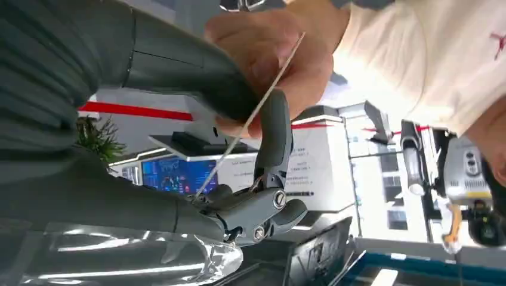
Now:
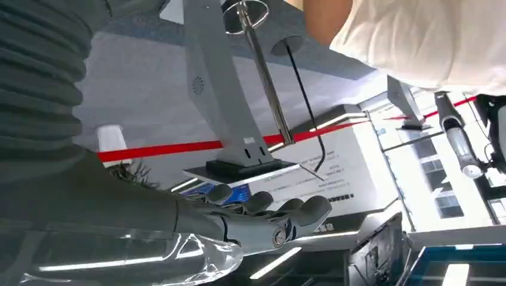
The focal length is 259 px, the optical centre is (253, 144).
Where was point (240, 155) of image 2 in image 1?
[208, 132]
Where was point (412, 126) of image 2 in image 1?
[381, 140]
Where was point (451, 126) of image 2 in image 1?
[408, 145]
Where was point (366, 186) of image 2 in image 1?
[327, 187]
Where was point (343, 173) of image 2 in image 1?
[309, 171]
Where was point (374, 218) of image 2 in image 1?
[327, 218]
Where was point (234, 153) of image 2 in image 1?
[202, 129]
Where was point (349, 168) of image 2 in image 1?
[315, 167]
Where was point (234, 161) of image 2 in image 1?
[201, 136]
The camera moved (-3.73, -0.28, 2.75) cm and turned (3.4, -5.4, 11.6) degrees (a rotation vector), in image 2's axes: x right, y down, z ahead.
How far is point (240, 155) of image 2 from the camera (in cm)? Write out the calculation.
In image 1: (208, 132)
Lens distortion: small
Corrected for the turn = (208, 132) rotated by (-3.4, 5.4, -11.6) degrees = (233, 154)
Parallax in x = 233 - 240 = -7 px, too small to triangulate
Depth ~ 115.6 cm
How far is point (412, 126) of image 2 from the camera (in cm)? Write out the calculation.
In image 1: (381, 140)
Lens distortion: small
Corrected for the turn = (381, 140) rotated by (-3.4, 5.4, -11.6) degrees = (410, 126)
Parallax in x = 410 - 412 = -2 px, too small to triangulate
Depth ~ 302.7 cm
